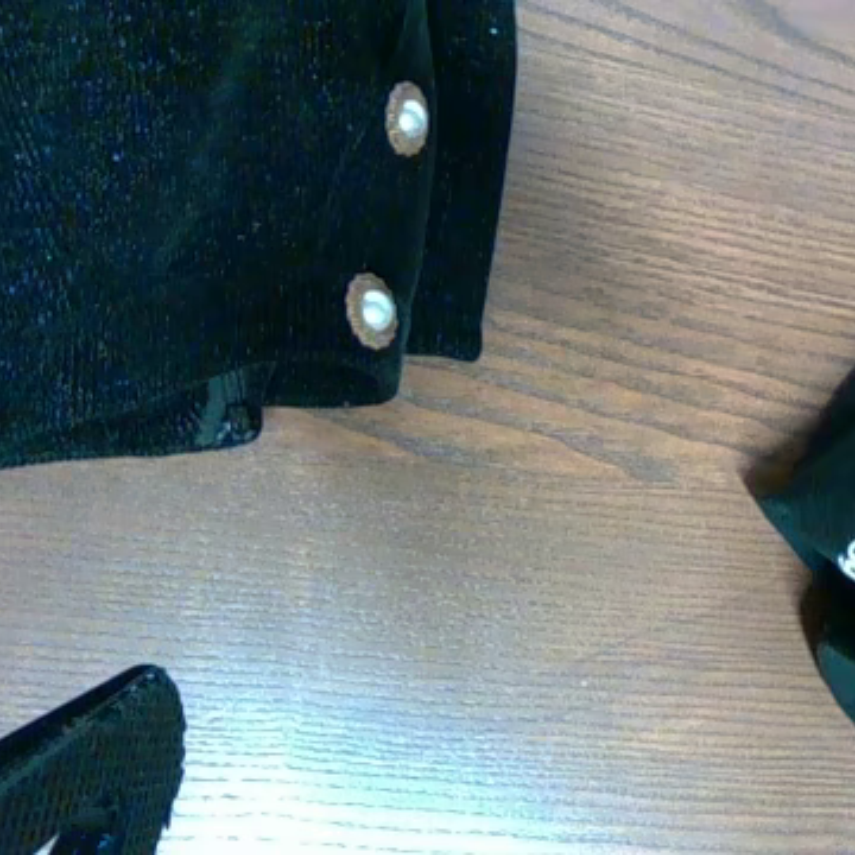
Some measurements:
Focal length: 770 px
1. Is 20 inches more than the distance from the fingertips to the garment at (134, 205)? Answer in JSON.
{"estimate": true}
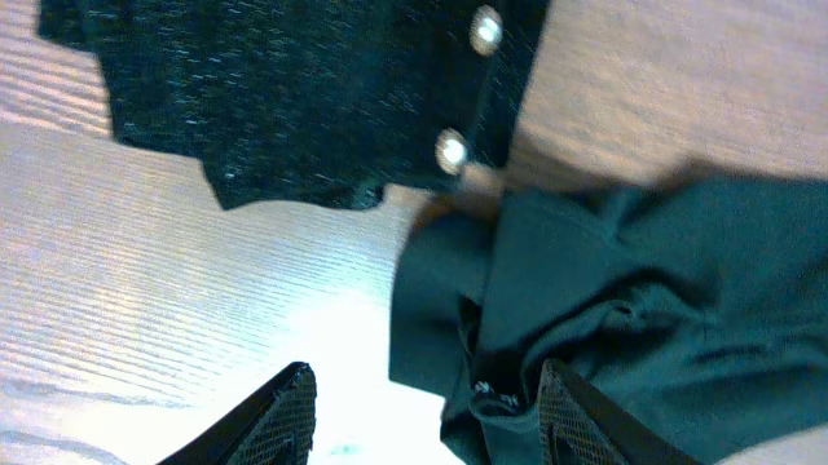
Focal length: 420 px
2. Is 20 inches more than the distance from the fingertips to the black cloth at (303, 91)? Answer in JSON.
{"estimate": true}
